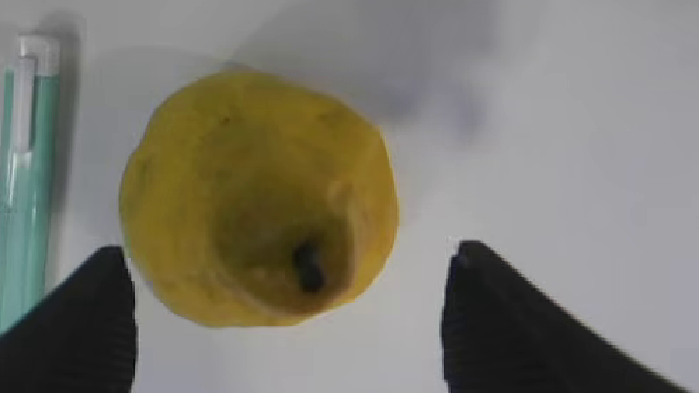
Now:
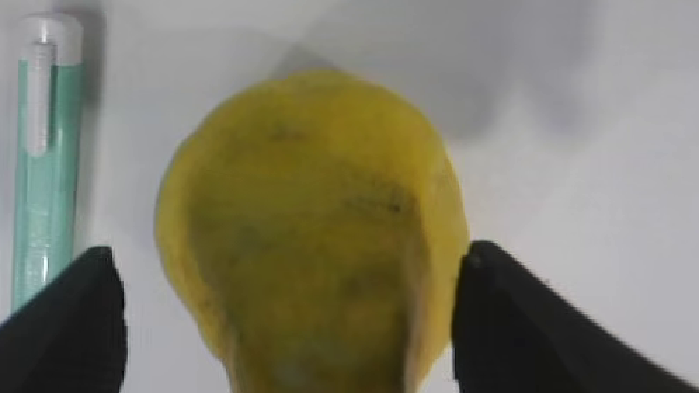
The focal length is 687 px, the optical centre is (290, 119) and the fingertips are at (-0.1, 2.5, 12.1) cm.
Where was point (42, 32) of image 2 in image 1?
[24, 50]
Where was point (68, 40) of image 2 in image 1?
[47, 54]
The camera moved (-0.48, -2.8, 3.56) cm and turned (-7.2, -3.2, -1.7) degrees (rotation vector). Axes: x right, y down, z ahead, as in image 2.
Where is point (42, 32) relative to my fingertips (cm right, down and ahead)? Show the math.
Match in image 1: (24, 50)
Lens distortion: small
Without the rotation = (24, 50) rotated by (7.2, 3.2, 1.7) degrees = (66, -44)
Shift in y = -44 - 32 = -76 px
Pixels from centre = -44 - 119 = -163 px
Depth = (focal length * move down - pixels from centre * move ahead) / shift = (687 * (-2.8) - (-163) * 3.56) / (-76) = (-1923.6 - (-580.28)) / (-76) = -1343.32 / (-76) = 17.7 cm
Right of the camera = (x - centre x) * depth / focal length = (42 - 290) * 17.7 / 687 = -6.4 cm
Down from the camera = (y - centre y) * depth / focal length = (32 - 119) * 17.7 / 687 = -2.2 cm
Offset = (right, down, depth) - fingertips = (-6.4, -2.2, 17.7) - (-0.1, 2.5, 12.1) = (-6.3, -4.7, 5.6) cm
Between the fingers? no
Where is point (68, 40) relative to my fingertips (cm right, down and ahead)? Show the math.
Match in image 1: (47, 54)
Lens distortion: small
Without the rotation = (47, 54) rotated by (7.2, 3.2, 1.7) degrees = (88, -39)
Shift in y = -39 - 40 = -79 px
Pixels from centre = -39 - 119 = -158 px
Depth = (focal length * move down - pixels from centre * move ahead) / shift = (687 * (-2.8) - (-158) * 3.56) / (-79) = (-1923.6 - (-562.48)) / (-79) = -1361.12 / (-79) = 17.2 cm
Right of the camera = (x - centre x) * depth / focal length = (68 - 290) * 17.2 / 687 = -5.6 cm
Down from the camera = (y - centre y) * depth / focal length = (40 - 119) * 17.2 / 687 = -2.0 cm
Offset = (right, down, depth) - fingertips = (-5.6, -2.0, 17.2) - (-0.1, 2.5, 12.1) = (-5.5, -4.5, 5.1) cm
Between the fingers? no
